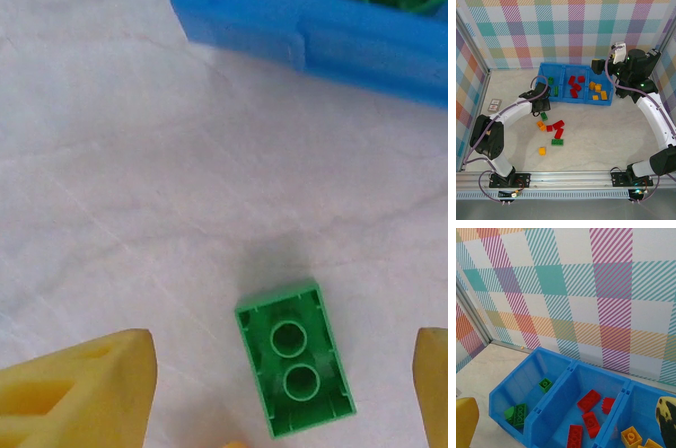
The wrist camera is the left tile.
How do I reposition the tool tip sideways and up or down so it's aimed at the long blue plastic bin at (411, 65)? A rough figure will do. Right by 4 cm, up by 4 cm.
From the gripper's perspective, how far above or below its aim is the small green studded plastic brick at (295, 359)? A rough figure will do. Down by 5 cm.
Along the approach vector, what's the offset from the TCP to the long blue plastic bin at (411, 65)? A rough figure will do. Approximately 8 cm.
